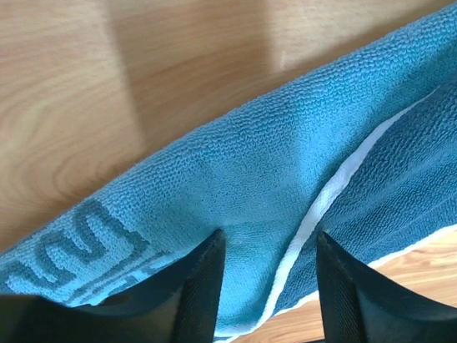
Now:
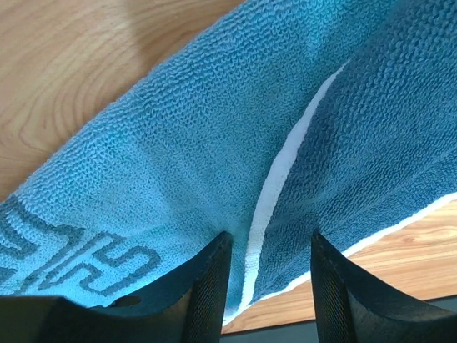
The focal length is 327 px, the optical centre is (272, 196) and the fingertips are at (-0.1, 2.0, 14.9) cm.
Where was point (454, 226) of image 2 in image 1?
out of view
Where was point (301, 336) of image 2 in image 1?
out of view
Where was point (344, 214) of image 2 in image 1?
[372, 238]
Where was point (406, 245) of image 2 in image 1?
[422, 268]
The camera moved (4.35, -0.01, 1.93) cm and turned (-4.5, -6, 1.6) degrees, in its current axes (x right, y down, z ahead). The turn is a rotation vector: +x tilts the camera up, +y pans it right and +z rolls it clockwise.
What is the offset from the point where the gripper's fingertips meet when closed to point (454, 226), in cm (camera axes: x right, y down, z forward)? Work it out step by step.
In image 1: out of view, so can't triangulate
Depth by eye ≈ 16.8 cm
Right of the camera ≈ 9.5 cm
Down from the camera ≈ 1.5 cm
From the fingertips = (right, down, depth) − fingertips = (9.5, 1.5, 16.8) − (-0.1, 2.0, 14.9) = (9.6, -0.5, 1.9) cm
If I closed now, would that point be between the fingertips? no
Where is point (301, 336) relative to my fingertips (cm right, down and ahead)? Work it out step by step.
In image 1: out of view, so can't triangulate
Depth by eye ≈ 23.3 cm
Right of the camera = (x − centre x) × depth ÷ focal length = (301 − 272) × 23.3 ÷ 327 = 2.1 cm
Down from the camera = (y − centre y) × depth ÷ focal length = (336 − 196) × 23.3 ÷ 327 = 10.0 cm
From the fingertips = (right, down, depth) − fingertips = (2.1, 10.0, 23.3) − (-0.1, 2.0, 14.9) = (2.2, 8.0, 8.4) cm
If I closed now, would that point be between the fingertips? no
